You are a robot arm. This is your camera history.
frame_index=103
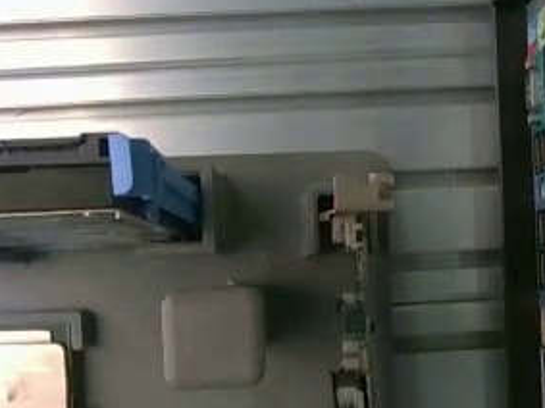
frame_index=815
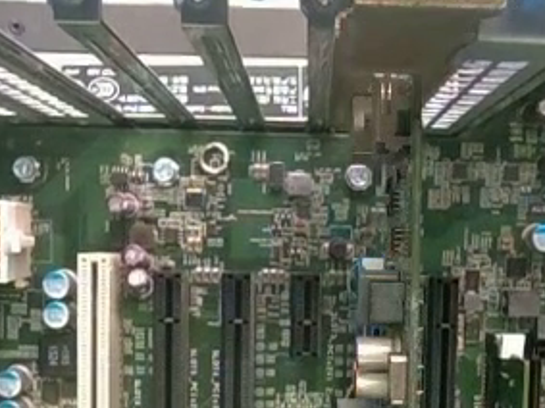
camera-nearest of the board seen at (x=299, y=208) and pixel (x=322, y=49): Pixel (x=322, y=49)
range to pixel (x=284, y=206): 23.3 centimeters
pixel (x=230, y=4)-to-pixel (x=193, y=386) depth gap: 10.4 centimeters
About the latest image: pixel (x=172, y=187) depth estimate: 23.5 centimeters
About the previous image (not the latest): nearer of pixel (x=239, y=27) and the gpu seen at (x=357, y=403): The gpu seen at (x=357, y=403)
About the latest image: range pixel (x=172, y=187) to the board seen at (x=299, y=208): 3.9 centimeters
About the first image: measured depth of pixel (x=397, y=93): 37.2 centimeters
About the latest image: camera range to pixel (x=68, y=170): 23.6 centimeters
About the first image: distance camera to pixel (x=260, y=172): 36.7 centimeters
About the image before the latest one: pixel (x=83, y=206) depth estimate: 21.6 centimeters
